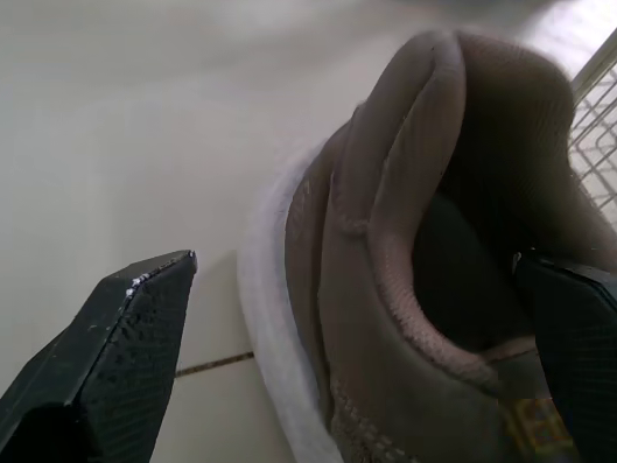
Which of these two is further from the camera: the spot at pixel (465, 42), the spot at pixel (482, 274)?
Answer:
spot at pixel (482, 274)
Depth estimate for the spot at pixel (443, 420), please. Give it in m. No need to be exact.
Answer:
0.08
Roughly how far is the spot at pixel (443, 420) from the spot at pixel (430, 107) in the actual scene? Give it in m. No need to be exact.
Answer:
0.05
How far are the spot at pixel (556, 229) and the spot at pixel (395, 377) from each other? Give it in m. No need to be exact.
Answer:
0.05
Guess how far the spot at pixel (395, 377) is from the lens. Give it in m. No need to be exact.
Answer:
0.08
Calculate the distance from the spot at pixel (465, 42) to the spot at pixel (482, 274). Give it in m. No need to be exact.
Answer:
0.05
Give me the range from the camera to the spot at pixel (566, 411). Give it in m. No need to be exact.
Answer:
0.08
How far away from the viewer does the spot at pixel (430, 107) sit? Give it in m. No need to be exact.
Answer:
0.08
